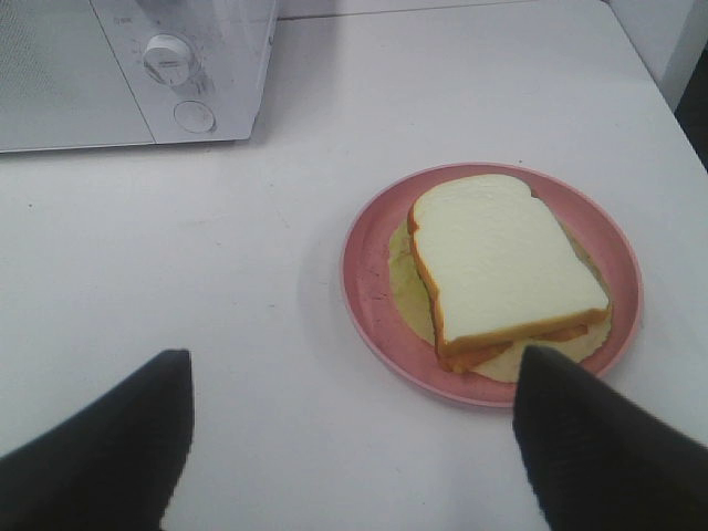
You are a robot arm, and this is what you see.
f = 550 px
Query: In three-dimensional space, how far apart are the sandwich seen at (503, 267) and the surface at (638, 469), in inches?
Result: 11.9 inches.
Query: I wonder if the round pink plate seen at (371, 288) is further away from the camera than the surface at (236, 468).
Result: Yes.
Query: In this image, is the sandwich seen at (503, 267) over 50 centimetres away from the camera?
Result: No.
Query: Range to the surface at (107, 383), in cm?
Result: 39.4 centimetres.
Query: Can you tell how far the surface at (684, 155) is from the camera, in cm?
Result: 49.6 centimetres.
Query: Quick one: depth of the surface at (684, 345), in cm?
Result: 37.9 centimetres.
